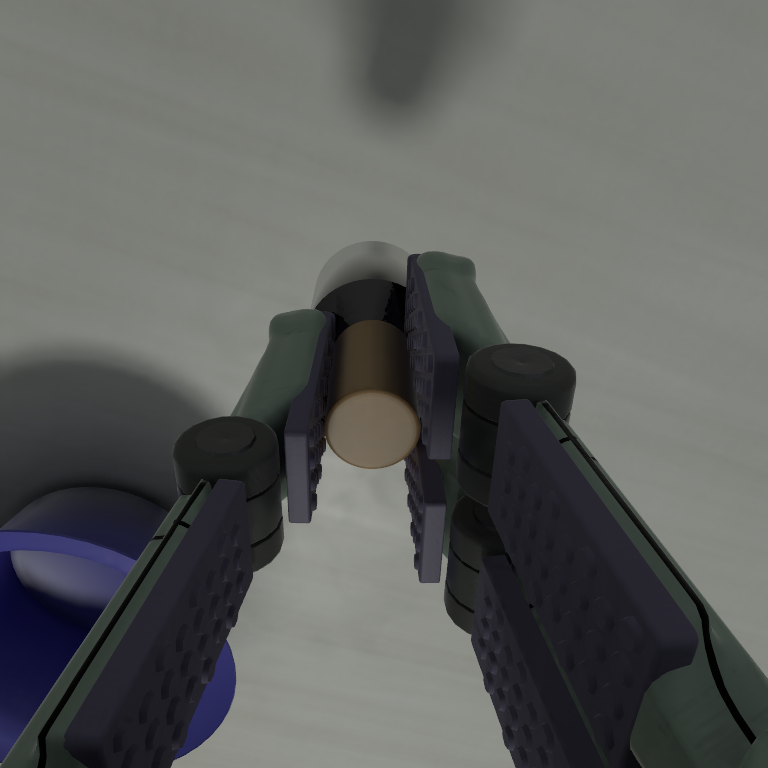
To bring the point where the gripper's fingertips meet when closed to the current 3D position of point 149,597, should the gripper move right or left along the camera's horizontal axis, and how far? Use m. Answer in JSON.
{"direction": "left", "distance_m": 0.022}

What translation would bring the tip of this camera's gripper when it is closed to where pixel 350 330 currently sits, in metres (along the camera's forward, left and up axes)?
(0.006, 0.004, 0.012)

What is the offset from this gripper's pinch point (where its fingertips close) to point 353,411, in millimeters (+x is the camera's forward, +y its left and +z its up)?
(-16, 2, -4)

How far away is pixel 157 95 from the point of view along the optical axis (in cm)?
21.2

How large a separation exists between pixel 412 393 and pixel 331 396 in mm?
15

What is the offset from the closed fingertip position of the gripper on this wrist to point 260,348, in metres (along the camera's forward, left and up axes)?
(0.124, 0.044, 0.014)

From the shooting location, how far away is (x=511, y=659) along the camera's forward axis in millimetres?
85

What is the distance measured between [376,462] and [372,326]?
0.100 feet

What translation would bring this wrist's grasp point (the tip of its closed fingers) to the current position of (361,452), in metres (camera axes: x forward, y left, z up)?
(-0.012, 0.001, -0.011)

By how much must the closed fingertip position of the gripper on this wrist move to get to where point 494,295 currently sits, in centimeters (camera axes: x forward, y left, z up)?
(11.5, -4.4, 3.4)

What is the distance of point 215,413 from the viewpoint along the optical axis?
0.268m

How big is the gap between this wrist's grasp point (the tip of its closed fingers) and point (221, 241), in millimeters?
128

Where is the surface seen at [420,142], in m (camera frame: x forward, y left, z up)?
(0.220, -0.012, 0.080)

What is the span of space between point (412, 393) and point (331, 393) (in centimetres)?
1.5

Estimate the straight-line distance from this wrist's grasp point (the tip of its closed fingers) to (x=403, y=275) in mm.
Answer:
32

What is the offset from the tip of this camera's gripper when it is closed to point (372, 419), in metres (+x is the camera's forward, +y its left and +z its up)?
(-0.015, -0.001, -0.005)

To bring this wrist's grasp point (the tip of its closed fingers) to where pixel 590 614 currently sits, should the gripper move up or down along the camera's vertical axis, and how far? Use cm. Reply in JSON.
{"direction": "down", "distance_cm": 2.1}

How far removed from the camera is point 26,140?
21.8cm

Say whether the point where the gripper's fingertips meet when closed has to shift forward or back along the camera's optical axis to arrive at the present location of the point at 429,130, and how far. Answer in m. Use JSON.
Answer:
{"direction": "forward", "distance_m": 0.088}

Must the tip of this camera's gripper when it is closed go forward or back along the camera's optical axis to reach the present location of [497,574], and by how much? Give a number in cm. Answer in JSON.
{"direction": "back", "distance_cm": 3.8}
